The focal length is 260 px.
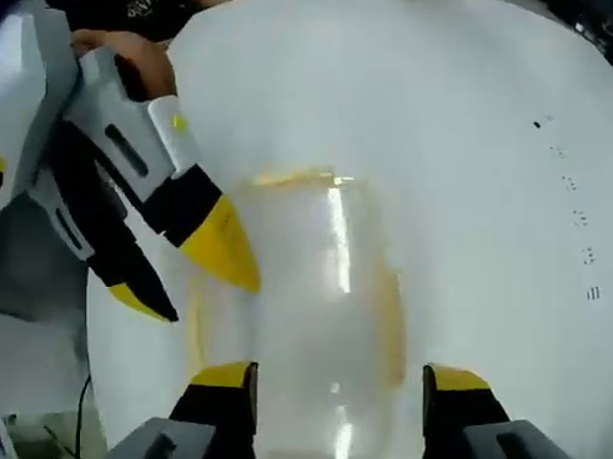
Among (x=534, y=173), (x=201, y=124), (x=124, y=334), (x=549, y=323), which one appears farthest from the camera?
(x=201, y=124)

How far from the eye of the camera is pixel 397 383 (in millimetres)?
169

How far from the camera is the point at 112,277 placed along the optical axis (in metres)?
0.11

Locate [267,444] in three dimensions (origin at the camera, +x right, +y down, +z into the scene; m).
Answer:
(-0.039, 0.182, 0.169)

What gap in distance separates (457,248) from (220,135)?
0.27 metres

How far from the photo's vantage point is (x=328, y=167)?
23.4cm

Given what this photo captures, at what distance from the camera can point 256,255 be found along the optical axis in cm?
22.2

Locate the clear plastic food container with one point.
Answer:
[312,322]

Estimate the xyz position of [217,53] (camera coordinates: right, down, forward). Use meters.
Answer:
(-0.153, -0.292, 0.347)

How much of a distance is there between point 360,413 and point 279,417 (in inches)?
2.64

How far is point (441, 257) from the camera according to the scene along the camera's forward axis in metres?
0.19

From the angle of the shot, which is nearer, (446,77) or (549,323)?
(549,323)

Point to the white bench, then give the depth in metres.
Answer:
[487, 135], 0.218 metres

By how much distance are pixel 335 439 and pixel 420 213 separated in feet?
0.67

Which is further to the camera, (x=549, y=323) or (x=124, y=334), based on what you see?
(x=124, y=334)

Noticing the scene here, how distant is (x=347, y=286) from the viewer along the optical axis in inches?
7.87

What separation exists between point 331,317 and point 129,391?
0.25 metres

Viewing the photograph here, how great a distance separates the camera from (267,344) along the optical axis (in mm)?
197

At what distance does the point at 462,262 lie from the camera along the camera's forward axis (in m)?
0.19
